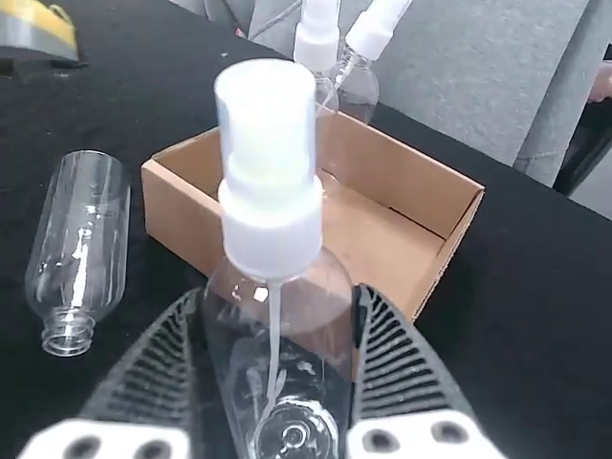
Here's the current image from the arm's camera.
Point (354,443) is at a depth of eight centimetres.
The capped bottle @ (273,220) lies at roughly nine centimetres from the camera.
A straight line from the capped bottle @ (273,220) to point (460,372) would be nineteen centimetres long.
The camera sees point (262,29) at a depth of fifty-five centimetres.
